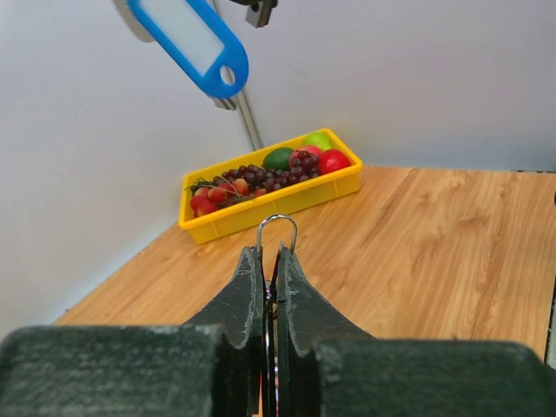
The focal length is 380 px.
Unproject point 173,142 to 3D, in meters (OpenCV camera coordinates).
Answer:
(-0.244, -0.154, 0.872)

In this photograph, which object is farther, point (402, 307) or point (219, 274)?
point (219, 274)

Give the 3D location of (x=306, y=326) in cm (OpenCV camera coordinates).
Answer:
(0.6, 2.4, 7.6)

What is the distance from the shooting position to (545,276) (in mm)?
466

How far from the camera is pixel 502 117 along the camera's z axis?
2.285 ft

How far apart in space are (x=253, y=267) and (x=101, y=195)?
71.8 centimetres

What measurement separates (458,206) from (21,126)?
2.458ft

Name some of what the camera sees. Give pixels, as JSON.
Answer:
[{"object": "keyring", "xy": [277, 229]}, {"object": "blue tag", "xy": [191, 41]}]

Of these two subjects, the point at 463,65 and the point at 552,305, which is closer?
the point at 552,305

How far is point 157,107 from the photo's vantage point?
32.64 inches

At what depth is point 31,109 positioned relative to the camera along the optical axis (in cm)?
63.7

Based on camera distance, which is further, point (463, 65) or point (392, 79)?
point (392, 79)

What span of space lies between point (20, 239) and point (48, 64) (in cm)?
30.8

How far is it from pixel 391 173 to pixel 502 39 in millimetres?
295

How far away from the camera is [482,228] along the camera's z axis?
0.570 metres

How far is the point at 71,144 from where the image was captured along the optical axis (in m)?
0.694

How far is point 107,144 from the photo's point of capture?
0.748 m

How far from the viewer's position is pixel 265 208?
0.723 meters
